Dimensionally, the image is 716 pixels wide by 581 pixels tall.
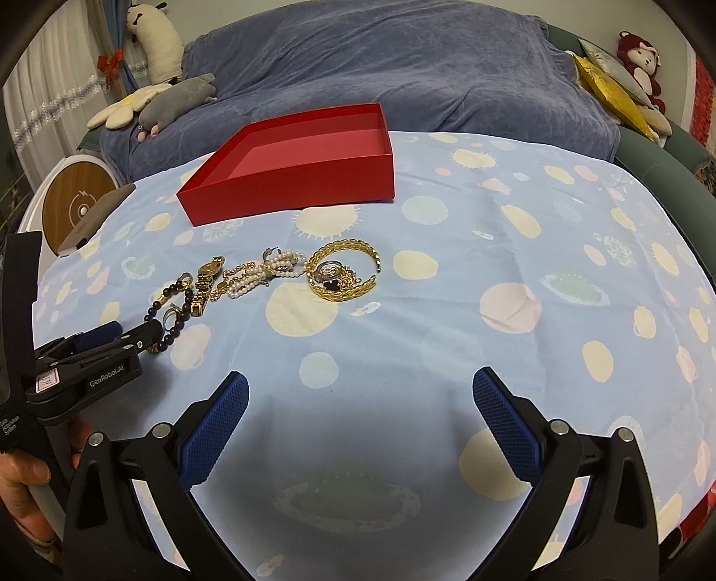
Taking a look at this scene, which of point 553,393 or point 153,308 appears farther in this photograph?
point 153,308

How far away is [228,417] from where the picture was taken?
89 mm

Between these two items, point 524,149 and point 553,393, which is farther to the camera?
point 524,149

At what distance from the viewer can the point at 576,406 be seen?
0.122 m

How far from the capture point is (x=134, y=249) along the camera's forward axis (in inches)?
10.82

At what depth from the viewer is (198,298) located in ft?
0.669

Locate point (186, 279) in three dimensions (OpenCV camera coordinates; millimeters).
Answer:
(-162, -11, 224)

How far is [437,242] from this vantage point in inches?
8.84

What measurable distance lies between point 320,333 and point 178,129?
3.730 ft

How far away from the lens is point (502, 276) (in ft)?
0.639

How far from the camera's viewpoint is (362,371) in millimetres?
159

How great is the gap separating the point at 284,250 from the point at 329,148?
0.742 feet

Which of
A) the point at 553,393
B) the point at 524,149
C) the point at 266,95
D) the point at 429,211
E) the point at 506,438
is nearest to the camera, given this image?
the point at 506,438

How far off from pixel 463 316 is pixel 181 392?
203mm

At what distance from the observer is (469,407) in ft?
0.451

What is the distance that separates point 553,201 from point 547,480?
0.324 metres

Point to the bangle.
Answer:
(344, 272)

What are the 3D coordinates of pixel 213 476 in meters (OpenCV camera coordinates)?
(-0.085, 0.110, 0.118)
